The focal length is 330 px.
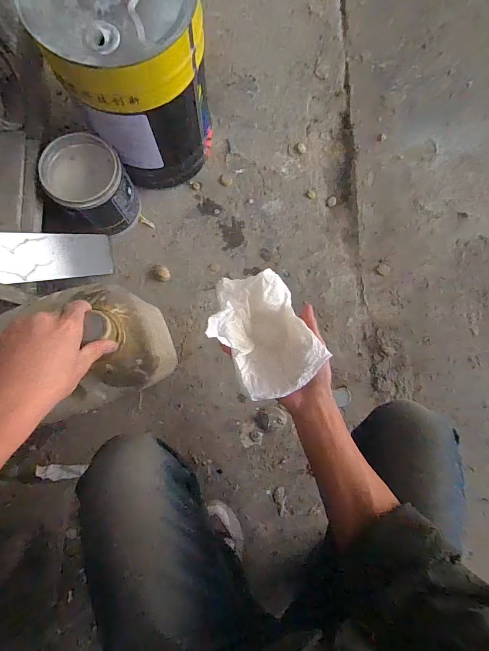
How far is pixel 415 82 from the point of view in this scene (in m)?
0.846

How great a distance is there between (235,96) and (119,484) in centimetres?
89.4

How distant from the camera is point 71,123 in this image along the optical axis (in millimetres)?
751

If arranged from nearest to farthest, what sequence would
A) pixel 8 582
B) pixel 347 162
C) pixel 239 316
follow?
pixel 239 316, pixel 8 582, pixel 347 162

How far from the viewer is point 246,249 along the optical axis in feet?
2.588

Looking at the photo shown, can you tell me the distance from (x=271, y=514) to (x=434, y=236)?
76.3cm

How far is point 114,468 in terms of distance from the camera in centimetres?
41.9

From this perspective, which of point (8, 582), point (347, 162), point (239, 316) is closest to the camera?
point (239, 316)

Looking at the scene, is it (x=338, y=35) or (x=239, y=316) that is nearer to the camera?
(x=239, y=316)

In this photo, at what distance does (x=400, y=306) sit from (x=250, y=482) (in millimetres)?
540

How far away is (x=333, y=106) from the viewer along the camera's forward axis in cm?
85.7

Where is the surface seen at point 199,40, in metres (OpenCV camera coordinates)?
(-0.073, -0.463, 0.533)

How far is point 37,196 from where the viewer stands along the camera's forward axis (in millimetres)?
640

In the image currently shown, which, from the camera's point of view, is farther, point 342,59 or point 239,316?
point 342,59

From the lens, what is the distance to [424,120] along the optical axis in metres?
0.836

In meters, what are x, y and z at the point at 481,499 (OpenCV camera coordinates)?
(0.550, 0.404, 0.763)

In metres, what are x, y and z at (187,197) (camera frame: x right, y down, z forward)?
(-0.140, -0.313, 0.800)

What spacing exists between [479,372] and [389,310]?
0.247 m

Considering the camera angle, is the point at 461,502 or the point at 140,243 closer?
the point at 461,502

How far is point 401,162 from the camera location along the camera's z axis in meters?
0.830

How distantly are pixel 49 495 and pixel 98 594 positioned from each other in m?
0.407

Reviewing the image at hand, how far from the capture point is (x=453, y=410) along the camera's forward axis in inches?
30.61

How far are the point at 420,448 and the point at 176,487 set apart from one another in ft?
1.175
